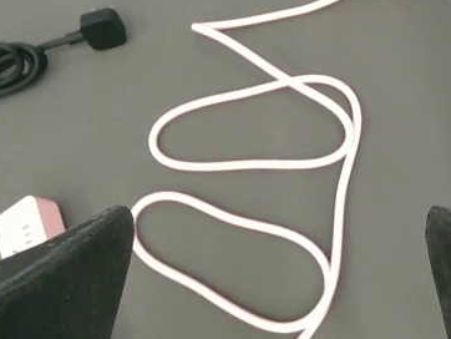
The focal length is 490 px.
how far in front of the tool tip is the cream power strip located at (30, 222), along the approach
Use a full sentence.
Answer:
The axial distance from the jaws to the cream power strip located at (30, 222) is 11.9 cm.
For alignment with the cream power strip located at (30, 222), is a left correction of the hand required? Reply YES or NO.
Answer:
YES
